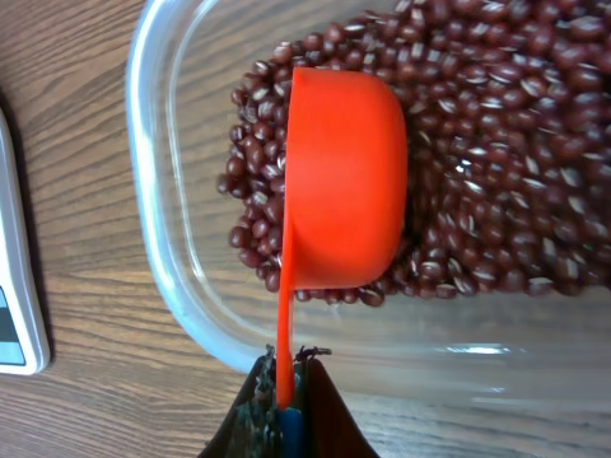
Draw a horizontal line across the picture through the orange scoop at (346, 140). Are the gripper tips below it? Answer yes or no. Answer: Yes.
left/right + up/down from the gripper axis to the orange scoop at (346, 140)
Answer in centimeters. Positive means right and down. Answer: 1.1, -4.9
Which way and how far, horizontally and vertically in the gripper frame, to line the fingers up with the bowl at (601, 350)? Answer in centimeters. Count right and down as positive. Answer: 9.9, 2.1
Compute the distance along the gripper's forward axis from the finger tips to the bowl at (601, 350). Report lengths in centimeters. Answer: 3.4
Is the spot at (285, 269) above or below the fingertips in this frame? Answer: Above.
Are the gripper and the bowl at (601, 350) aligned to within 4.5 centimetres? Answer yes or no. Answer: No.
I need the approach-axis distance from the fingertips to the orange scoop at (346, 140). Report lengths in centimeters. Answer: 2.5
